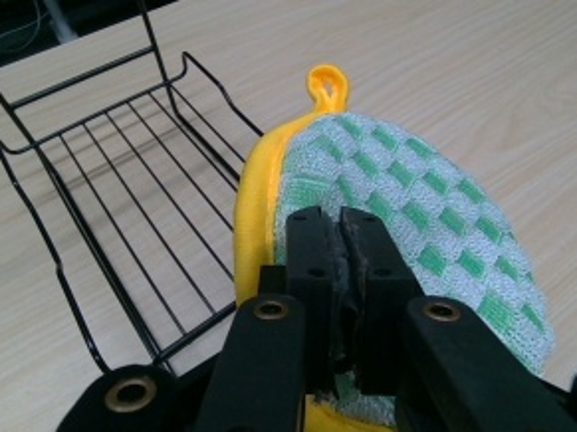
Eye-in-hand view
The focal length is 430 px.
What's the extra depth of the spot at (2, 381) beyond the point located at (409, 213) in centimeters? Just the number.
9.3
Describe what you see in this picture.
Black gripper fingers are at a padded, green-and-silver checkered item with yellow edging and a loop, next to a black wire rack on a light wood-look table.
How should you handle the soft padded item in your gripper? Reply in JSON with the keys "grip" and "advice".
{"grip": "gentle but secure pinch", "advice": "It is soft and will compress, so close just enough to stop it slipping, and keep it clear of the nearby wires when moving it."}
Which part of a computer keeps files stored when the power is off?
The storage drive (SSD or hard disk)
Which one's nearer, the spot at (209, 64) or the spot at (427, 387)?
spot at (427, 387)
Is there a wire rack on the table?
Yes, there is a black wire rack on the table.
